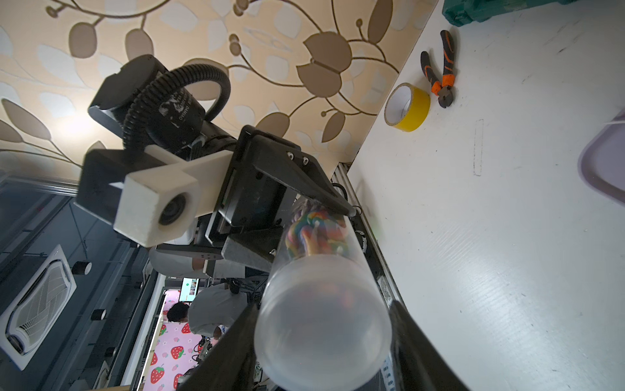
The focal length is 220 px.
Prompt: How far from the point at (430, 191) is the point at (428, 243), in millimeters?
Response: My estimate is 93mm.

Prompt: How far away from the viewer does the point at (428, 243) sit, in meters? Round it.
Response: Approximately 0.41m.

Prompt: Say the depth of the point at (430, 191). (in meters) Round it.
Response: It's about 0.43m away.

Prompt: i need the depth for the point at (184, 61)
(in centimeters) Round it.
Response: That's 54cm.

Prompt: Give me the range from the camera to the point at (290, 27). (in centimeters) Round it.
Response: 53cm.

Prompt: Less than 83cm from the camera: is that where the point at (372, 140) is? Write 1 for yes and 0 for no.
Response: 1

